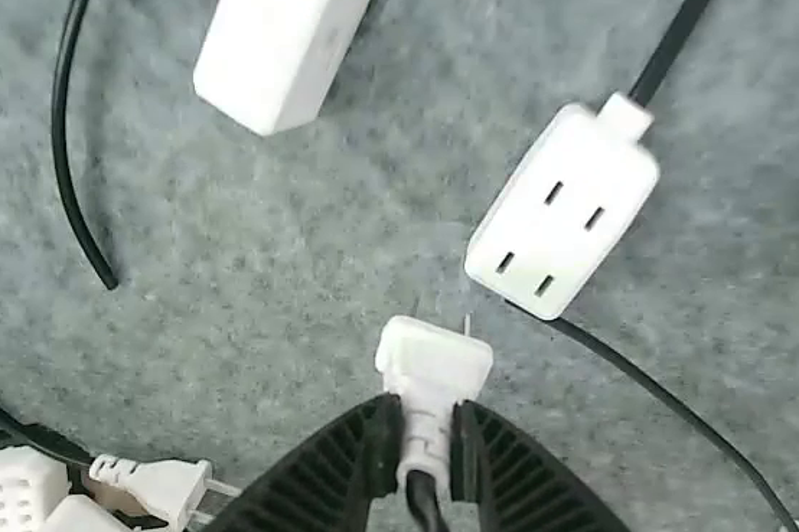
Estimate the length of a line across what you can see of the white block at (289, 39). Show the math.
Real size: about 3.2 cm
Edge pixels: (215, 11), (342, 59)
Apparent size = sqrt((342 - 215)^2 + (59 - 11)^2) = 136 px
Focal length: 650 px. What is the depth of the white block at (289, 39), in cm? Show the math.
Depth = focal length * real size / apparent size = 650 * 3.2 / 136 = 15.3 cm
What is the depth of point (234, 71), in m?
0.149
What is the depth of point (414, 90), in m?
0.177
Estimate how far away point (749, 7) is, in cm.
16.4
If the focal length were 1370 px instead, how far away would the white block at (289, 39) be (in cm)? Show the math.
Depth = focal length * real size / apparent size = 1370 * 3.2 / 136 = 32.2 cm
